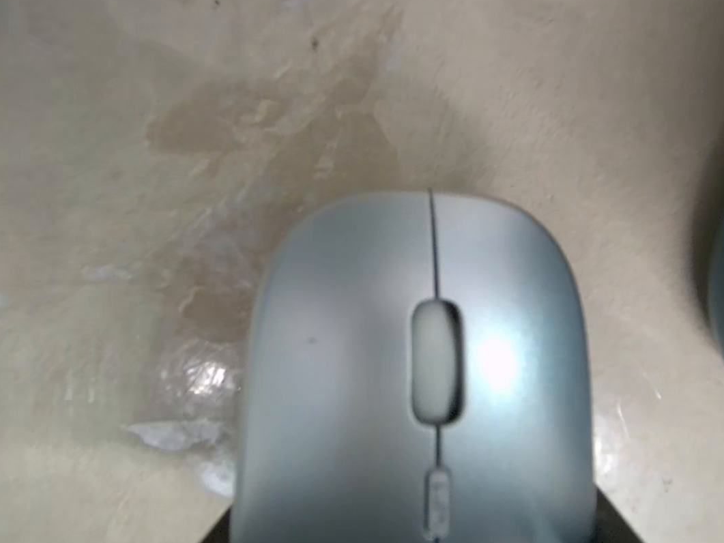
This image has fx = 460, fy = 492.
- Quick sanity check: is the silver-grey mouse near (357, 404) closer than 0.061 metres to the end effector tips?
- yep
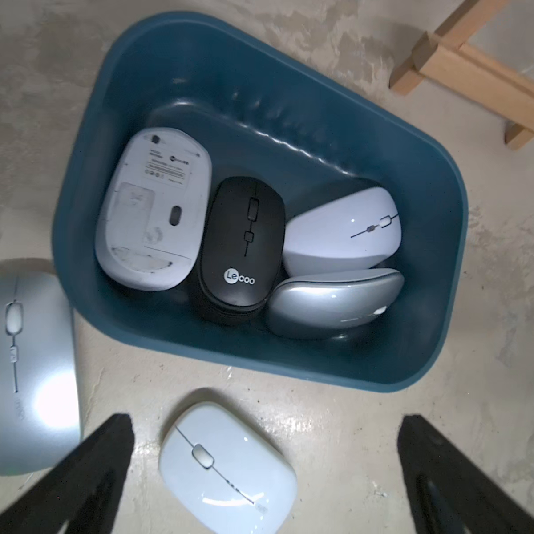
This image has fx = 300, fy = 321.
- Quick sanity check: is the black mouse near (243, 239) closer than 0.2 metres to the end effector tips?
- yep
